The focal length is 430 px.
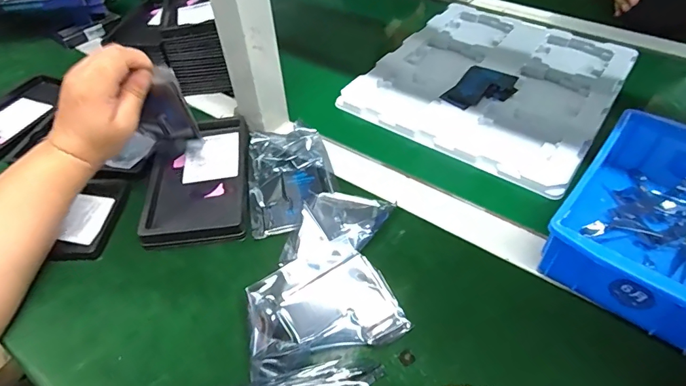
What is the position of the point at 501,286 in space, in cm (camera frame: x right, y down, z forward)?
(13.4, 8.0, 36.2)

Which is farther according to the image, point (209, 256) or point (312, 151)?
point (312, 151)

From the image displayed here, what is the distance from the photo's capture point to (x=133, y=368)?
317 millimetres

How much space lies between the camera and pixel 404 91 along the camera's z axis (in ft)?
1.828

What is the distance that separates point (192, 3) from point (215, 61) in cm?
9.6

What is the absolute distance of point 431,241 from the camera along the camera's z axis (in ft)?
1.278

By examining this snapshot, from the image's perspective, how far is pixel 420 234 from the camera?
1.294 feet

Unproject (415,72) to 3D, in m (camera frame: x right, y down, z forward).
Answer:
(0.098, -0.164, 0.579)

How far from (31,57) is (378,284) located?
654 mm

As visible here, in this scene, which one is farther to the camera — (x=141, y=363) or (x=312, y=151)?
(x=312, y=151)

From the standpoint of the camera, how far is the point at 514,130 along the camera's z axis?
49.3 cm

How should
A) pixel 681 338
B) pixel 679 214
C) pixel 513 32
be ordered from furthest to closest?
pixel 513 32
pixel 679 214
pixel 681 338

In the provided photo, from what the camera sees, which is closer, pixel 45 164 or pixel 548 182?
pixel 45 164

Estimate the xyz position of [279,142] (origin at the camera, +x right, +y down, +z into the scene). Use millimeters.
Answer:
(-69, -54, 464)

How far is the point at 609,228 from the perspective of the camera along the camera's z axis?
1.275 feet

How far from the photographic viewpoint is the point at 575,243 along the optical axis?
1.023ft

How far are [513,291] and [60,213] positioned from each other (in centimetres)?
39.5

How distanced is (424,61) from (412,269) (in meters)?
0.340

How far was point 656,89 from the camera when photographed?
0.611 meters

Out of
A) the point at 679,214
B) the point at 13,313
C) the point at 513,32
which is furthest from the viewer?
the point at 513,32

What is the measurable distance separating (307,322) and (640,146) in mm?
369

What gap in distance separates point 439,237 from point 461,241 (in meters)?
0.020

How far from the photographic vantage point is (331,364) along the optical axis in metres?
0.313
